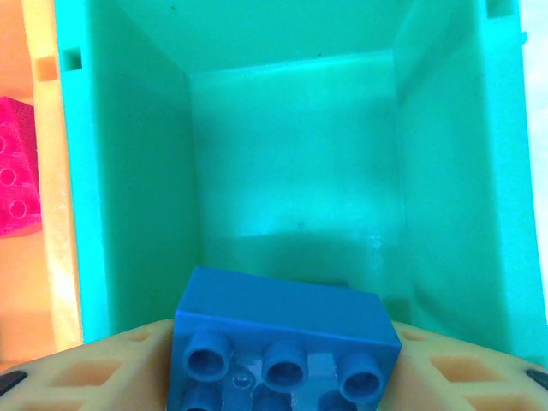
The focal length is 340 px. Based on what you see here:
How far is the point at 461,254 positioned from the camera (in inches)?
3.97

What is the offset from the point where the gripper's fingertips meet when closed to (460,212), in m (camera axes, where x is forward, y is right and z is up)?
(0.006, 0.054, 0.034)

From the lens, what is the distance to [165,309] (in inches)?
4.79

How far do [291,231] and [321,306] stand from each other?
0.09 metres

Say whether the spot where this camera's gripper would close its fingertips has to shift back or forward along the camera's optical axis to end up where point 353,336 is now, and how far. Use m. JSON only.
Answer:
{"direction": "back", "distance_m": 0.023}

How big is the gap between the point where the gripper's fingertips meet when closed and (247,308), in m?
0.03

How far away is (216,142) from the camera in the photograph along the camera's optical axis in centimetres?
16.6

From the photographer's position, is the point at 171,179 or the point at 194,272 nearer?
the point at 194,272

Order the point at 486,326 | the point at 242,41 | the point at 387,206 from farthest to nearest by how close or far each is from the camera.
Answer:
1. the point at 387,206
2. the point at 242,41
3. the point at 486,326

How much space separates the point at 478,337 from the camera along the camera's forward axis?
96mm

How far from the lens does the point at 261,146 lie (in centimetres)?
16.4

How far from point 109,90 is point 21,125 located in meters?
0.10

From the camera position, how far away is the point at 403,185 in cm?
15.4

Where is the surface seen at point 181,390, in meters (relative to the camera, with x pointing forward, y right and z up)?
(0.075, -0.021, -0.041)

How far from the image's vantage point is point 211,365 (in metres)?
0.07

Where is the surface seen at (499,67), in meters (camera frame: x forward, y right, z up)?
(0.080, 0.054, 0.034)

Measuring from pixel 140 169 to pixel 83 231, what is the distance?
29 millimetres

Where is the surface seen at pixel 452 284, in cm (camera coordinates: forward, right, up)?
(11.0, 5.9, -2.5)

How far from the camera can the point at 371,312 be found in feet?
0.26

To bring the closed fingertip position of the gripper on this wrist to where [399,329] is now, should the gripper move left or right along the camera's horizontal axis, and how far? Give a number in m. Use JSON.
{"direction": "right", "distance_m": 0.030}

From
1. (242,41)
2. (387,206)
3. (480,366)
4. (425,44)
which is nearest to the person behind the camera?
(480,366)

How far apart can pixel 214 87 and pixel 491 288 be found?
14.2cm

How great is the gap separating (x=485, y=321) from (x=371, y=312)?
37 millimetres

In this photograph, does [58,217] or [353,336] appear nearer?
[353,336]

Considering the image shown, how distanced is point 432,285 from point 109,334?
11.2cm

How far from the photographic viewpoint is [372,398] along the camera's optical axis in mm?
71

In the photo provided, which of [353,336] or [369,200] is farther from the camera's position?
[369,200]
